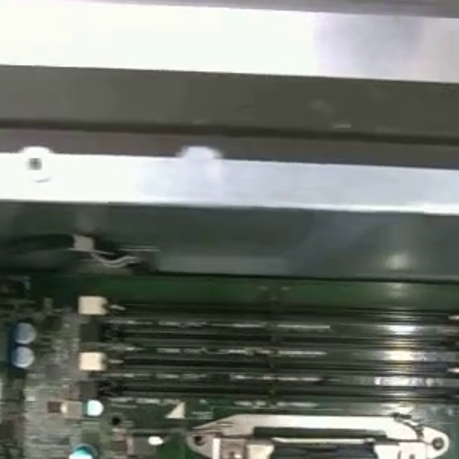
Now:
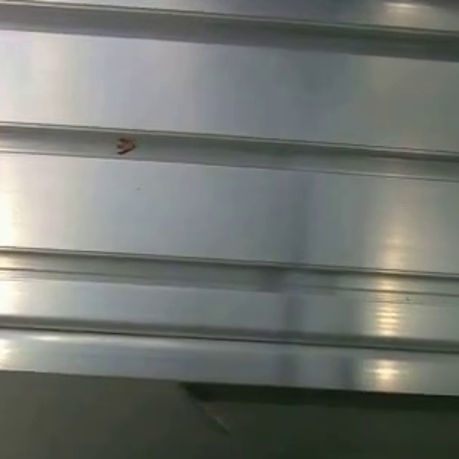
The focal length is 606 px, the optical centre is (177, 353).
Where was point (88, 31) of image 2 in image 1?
[244, 5]
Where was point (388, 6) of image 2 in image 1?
out of view
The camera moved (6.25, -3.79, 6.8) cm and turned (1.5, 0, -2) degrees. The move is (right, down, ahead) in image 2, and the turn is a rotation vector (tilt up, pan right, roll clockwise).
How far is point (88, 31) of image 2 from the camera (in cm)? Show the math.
Same point in image 1: (244, 5)
Lens distortion: small
With the camera's turn undone = (244, 5) rotated by (-1.5, 0, 2) degrees = (255, 28)
Parallax in x = 255 - 88 = 167 px
Pixels from centre = 255 - 177 = 78 px
Depth = (focal length * move right - pixels from centre * move ahead) / parallax = (606 * 6.25 - 78 * 6.8) / 167 = (3787.5 - 530.4) / 167 = 3257.1 / 167 = 19.5 cm
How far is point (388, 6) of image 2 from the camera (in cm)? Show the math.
Same point in image 1: out of view, so can't triangulate
Depth by eye: about 19.4 cm
